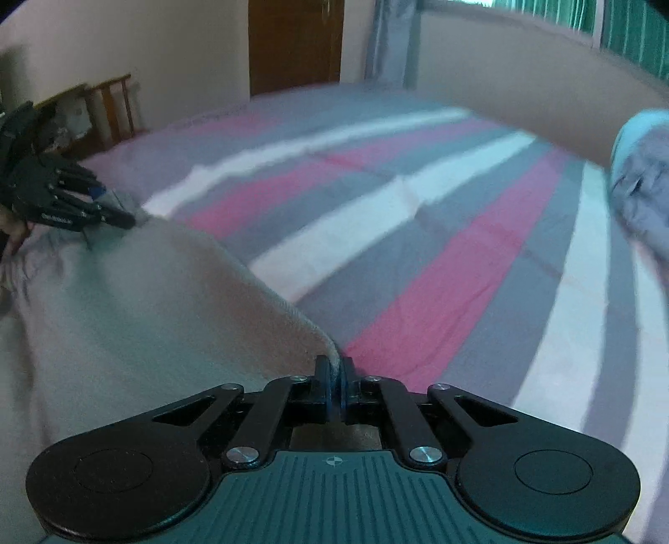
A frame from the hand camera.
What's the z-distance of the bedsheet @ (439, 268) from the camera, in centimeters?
20 cm, roughly.
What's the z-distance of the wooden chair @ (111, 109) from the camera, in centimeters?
117 cm, roughly.
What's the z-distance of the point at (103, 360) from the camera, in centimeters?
13 cm, roughly.
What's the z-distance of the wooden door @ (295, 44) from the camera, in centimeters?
129 cm, roughly.
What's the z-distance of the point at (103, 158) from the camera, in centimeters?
36 cm, roughly.
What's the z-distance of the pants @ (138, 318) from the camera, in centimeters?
15 cm, roughly.
